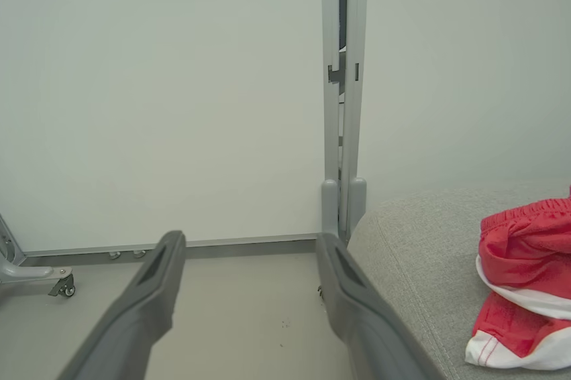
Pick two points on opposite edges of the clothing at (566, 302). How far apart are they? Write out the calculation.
True span: about 13.0 cm
Edges: (566, 198), (566, 366)
Apparent span = 366 - 198 = 168 px
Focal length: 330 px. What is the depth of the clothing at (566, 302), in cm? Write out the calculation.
Distance = focal length * true span / apparent span = 330 * 13.0 / 168 = 25.5 cm
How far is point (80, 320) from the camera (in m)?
0.866
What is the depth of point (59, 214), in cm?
95.7
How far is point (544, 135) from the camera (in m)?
0.716
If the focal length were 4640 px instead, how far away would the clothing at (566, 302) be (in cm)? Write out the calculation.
Distance = focal length * true span / apparent span = 4640 * 13.0 / 168 = 359.0 cm
